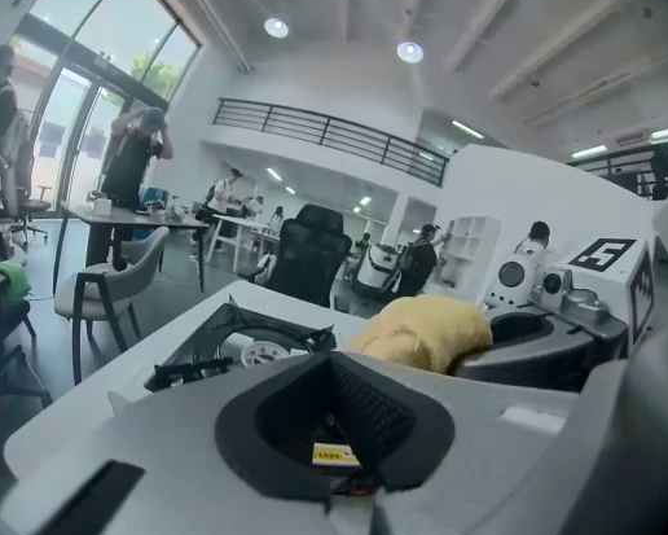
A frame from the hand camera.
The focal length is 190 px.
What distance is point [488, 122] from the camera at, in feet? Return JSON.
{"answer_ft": 12.3}
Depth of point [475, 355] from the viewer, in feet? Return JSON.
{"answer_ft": 0.4}
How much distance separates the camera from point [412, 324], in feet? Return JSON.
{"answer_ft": 0.4}
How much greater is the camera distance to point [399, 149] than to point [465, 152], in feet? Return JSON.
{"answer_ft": 2.6}
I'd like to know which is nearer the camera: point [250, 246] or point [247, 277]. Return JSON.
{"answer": "point [247, 277]"}
